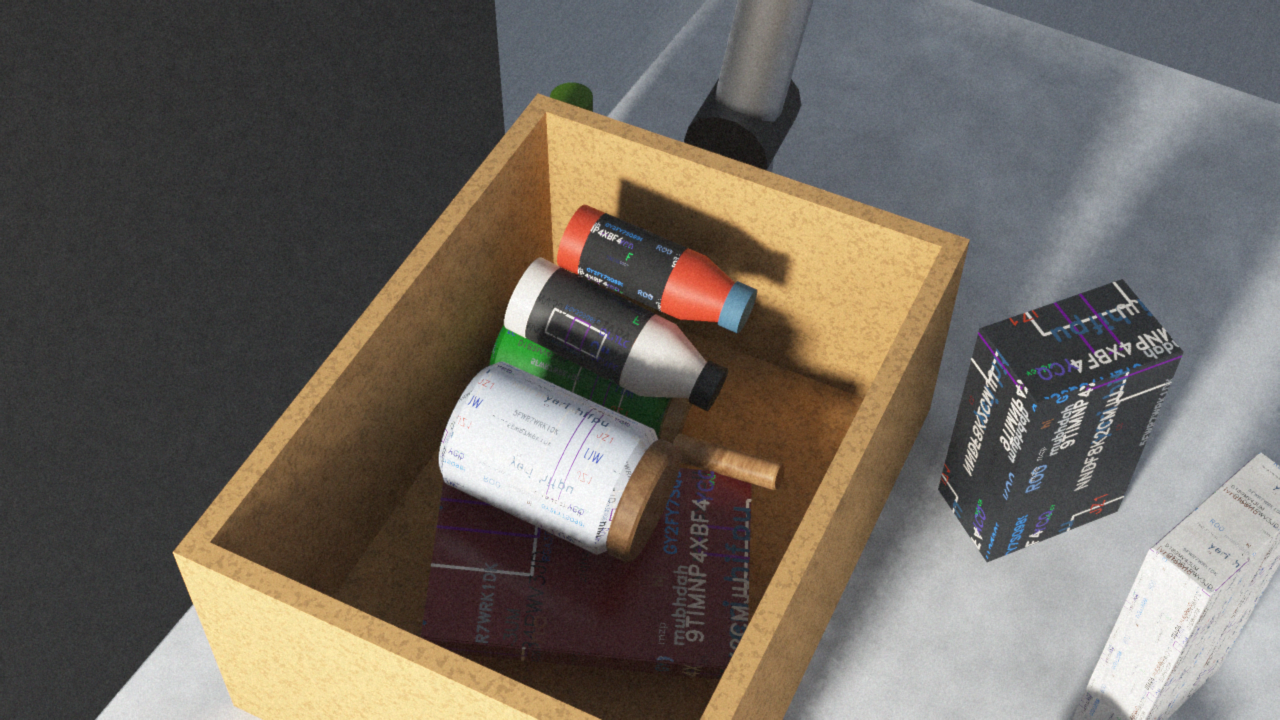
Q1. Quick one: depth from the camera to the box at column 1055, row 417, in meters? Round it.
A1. About 0.94m.

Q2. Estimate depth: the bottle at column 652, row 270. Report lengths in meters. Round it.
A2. About 1.00m.

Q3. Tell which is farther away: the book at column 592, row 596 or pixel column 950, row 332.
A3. Pixel column 950, row 332.

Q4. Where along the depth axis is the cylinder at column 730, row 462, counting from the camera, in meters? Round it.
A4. About 1.00m.

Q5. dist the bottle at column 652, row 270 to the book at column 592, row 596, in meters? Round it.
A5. About 0.20m.

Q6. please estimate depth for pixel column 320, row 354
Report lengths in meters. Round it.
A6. About 1.69m.

